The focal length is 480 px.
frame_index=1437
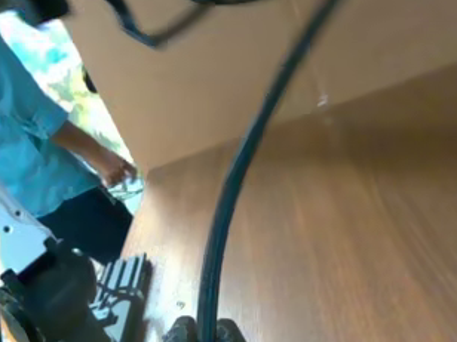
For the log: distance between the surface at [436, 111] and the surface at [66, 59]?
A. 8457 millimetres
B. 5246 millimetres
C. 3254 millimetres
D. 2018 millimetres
D

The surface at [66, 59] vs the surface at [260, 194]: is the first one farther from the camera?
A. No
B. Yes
B

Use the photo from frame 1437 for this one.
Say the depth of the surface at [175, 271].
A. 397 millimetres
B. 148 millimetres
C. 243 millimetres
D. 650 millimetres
D

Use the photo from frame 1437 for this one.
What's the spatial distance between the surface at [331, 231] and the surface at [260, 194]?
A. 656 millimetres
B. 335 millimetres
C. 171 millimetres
C

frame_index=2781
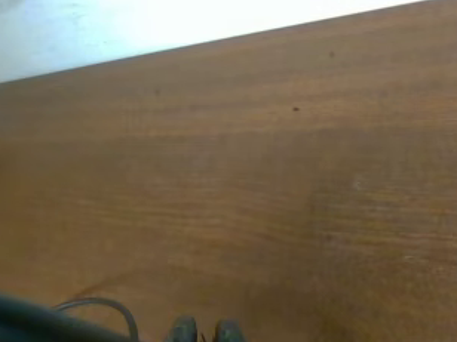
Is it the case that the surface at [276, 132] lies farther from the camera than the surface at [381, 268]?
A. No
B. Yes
B

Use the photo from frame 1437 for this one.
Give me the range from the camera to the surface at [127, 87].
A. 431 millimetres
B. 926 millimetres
B

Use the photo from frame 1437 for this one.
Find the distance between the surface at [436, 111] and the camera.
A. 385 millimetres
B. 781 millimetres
B

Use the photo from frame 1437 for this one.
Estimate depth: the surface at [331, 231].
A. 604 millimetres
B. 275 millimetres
A

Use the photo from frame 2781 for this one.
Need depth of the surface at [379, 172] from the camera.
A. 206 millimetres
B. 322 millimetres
B

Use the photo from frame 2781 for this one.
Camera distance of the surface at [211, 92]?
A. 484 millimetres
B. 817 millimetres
A

